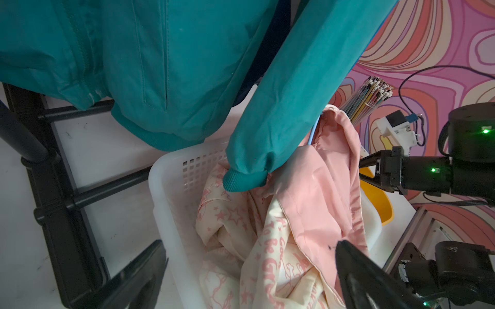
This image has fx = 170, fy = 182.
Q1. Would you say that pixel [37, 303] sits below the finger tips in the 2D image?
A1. yes

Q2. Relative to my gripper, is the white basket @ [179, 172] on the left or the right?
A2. left

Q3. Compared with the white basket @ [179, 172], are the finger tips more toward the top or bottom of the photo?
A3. bottom

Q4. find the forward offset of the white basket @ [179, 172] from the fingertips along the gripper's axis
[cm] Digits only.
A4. 15.5

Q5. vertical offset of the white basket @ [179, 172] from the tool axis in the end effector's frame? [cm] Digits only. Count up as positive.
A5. -5.3

